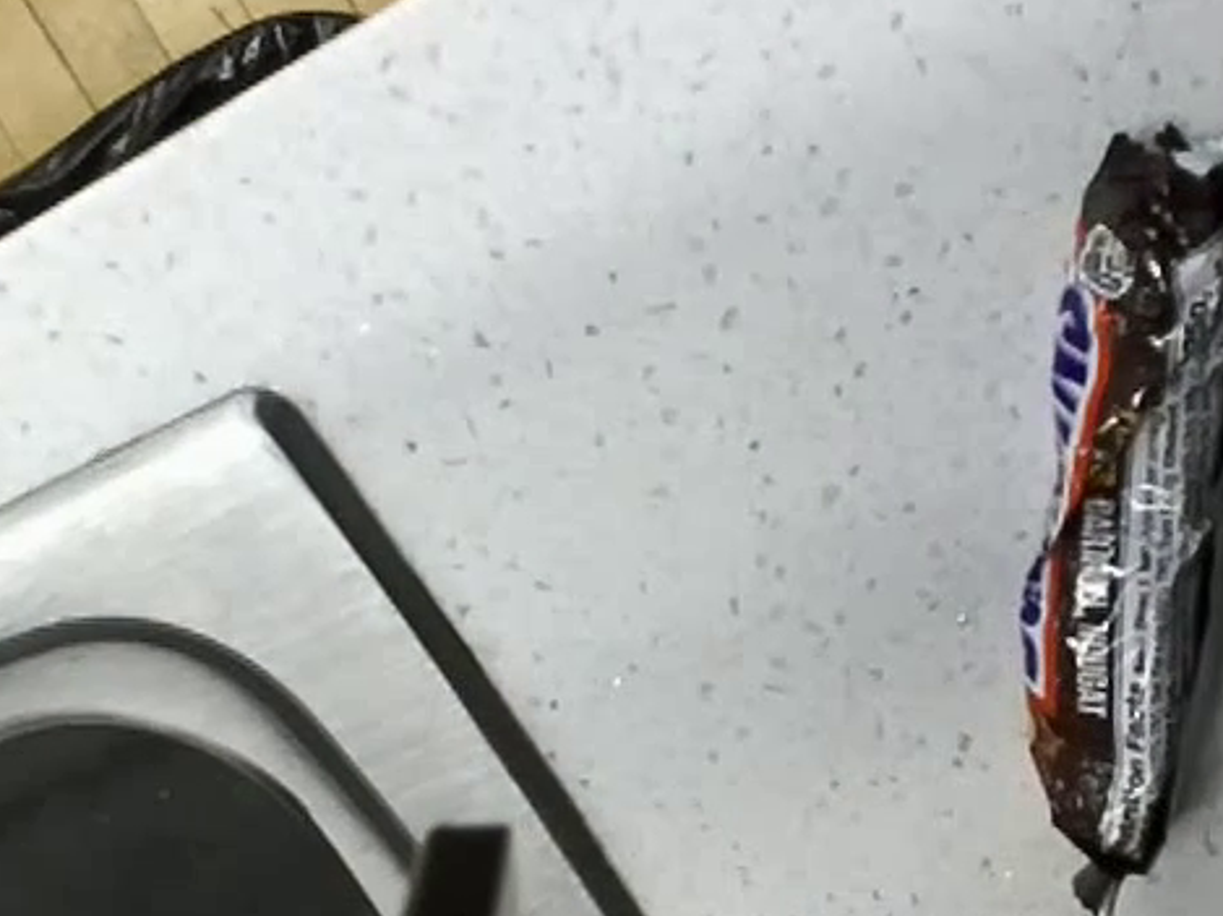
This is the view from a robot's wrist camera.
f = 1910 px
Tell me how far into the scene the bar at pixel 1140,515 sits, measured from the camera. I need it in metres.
0.324
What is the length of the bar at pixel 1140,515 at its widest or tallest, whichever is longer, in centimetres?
12.1
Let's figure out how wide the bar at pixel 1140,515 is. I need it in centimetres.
3.0
